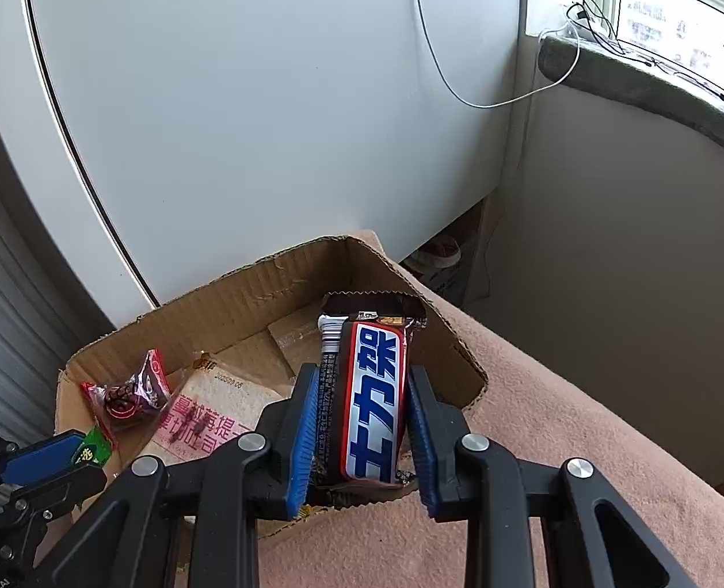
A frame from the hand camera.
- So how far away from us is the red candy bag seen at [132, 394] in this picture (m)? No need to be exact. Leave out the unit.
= 0.20
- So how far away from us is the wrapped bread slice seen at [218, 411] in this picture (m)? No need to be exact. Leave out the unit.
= 0.19
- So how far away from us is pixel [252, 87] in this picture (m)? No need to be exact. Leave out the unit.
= 0.23
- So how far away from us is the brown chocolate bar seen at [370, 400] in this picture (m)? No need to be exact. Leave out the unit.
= 0.10
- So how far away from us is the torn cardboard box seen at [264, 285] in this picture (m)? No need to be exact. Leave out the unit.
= 0.27
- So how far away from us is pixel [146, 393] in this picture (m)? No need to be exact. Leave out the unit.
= 0.21
